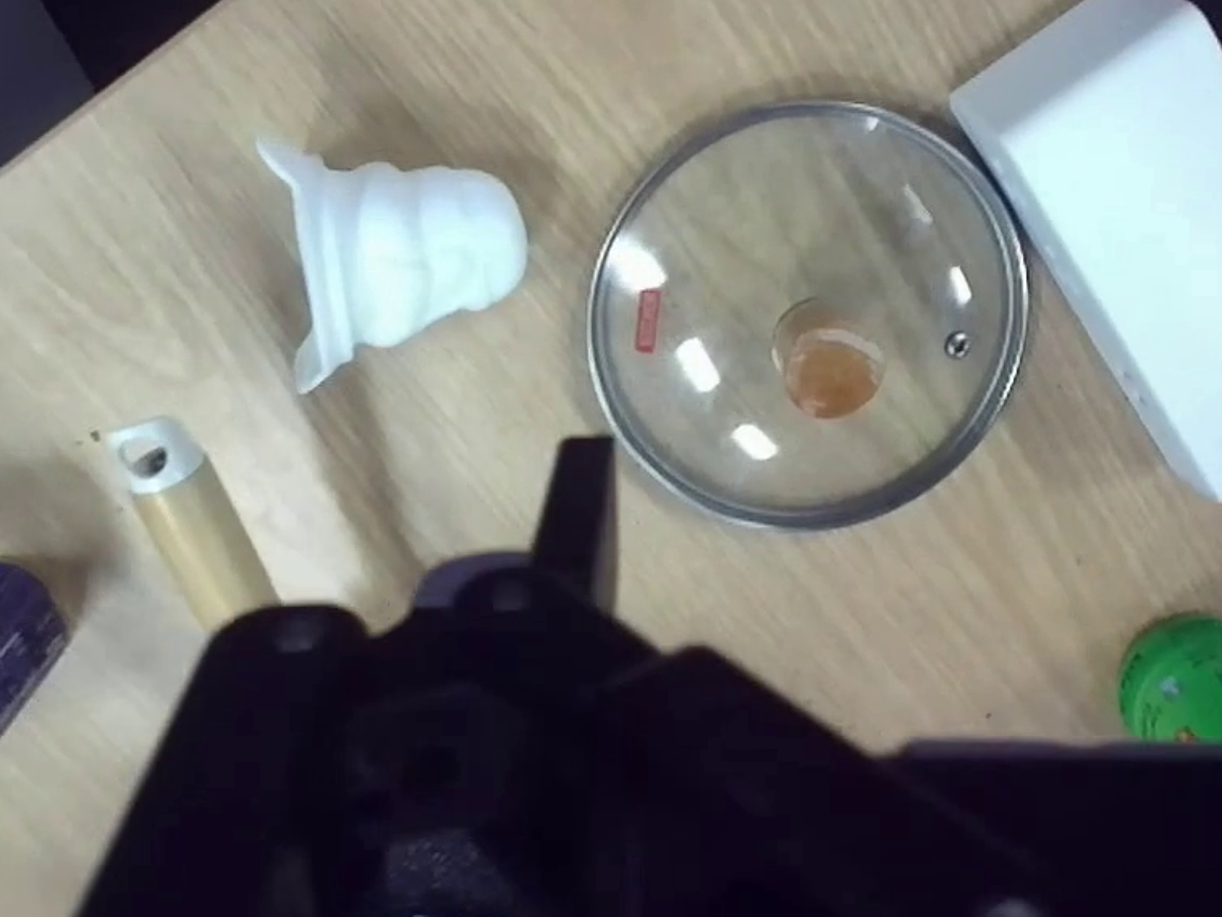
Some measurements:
Q1. Should a rope on the lid located at (809, 291) be pulled rightwards to centre it in the frame?
A1. No

Q2. Suppose two copies of the lid located at (809, 291) slid sideways at the same speed in opposite directions. Which way, right or left, is the one that exits the photo first going?
A2. Right

